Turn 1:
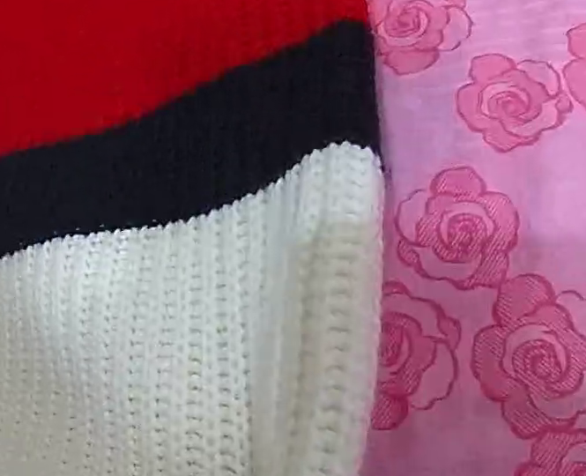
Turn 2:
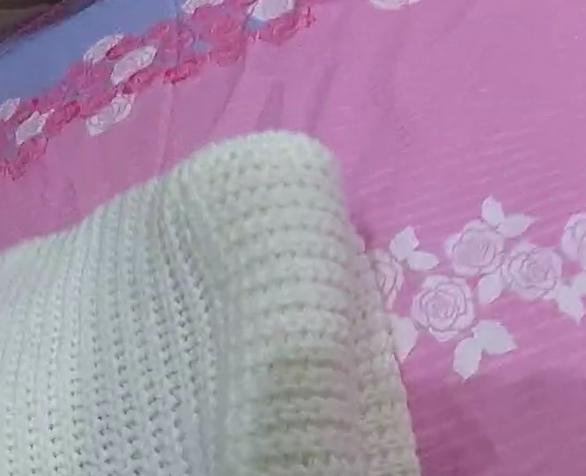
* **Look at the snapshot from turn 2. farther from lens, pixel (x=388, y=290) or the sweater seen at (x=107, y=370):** pixel (x=388, y=290)
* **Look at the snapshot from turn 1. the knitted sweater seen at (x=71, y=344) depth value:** 14 centimetres
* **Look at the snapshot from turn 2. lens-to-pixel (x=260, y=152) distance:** 16 centimetres
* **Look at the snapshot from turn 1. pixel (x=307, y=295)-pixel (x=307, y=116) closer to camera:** pixel (x=307, y=295)
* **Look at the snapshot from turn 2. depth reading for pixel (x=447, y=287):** 18 centimetres
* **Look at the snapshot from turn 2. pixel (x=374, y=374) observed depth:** 15 centimetres
